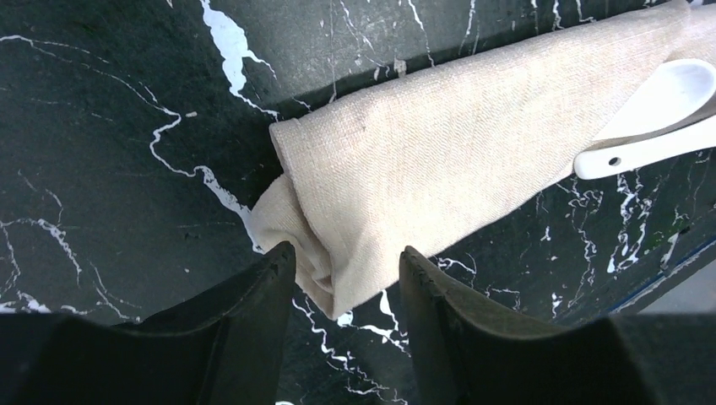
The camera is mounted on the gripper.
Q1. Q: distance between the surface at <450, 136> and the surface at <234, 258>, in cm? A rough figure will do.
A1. 11

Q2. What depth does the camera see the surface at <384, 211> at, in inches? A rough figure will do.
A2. 6

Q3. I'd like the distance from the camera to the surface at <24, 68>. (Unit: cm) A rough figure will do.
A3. 11

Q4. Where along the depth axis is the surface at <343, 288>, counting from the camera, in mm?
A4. 161

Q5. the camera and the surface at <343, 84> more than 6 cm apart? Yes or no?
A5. yes

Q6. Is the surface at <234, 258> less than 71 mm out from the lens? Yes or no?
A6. no

